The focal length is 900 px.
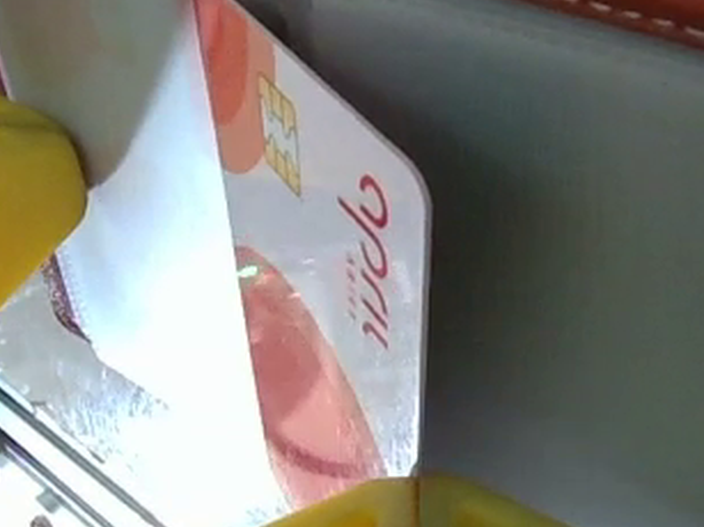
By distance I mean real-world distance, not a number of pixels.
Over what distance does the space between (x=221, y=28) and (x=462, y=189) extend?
34 millimetres

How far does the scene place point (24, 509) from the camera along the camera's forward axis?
357mm

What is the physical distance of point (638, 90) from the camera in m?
0.078

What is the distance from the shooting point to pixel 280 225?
0.111 metres

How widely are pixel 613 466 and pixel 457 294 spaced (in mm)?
27

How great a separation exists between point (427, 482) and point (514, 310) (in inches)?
0.91

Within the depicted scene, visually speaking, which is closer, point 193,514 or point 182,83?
point 182,83

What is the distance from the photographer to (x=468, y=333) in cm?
10.9

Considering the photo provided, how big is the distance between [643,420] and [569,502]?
2.1cm

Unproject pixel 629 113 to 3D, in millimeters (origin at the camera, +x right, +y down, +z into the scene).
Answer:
(25, -14, 79)

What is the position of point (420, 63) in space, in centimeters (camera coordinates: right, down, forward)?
(0.7, -2.1, 9.3)

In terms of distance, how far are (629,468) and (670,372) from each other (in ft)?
0.054

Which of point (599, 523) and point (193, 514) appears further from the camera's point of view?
point (193, 514)

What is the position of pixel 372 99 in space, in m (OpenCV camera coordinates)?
(0.002, -0.018, 0.100)

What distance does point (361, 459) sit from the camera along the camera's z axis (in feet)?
0.386

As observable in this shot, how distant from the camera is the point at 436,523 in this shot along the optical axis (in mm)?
80

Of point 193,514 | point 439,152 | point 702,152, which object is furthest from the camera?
point 193,514

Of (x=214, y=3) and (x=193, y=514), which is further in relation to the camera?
(x=193, y=514)

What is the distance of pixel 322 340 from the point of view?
0.374 feet

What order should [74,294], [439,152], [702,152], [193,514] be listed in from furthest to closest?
[193,514] > [74,294] > [439,152] > [702,152]

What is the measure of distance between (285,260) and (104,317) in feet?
0.281

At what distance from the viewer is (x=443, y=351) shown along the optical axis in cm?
11.5

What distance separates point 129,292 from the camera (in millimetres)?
172
